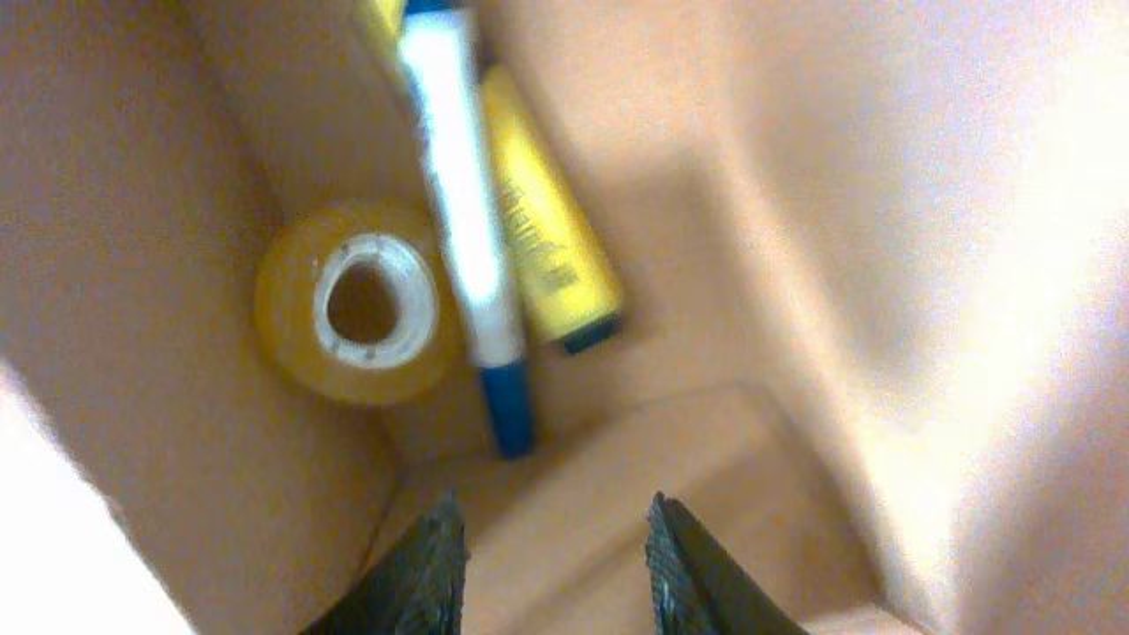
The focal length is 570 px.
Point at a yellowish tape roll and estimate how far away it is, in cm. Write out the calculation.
Pixel: (355, 300)
Endpoints: (326, 211), (380, 404)
Size in the image = sqrt((380 - 326)^2 + (404 - 211)^2) = 200 px
True size: about 5.5 cm
Depth = focal length * true size / size in the image = 570 * 5.5 / 200 = 15.7 cm
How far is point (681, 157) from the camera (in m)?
0.170
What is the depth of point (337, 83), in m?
0.165
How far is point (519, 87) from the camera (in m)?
0.165
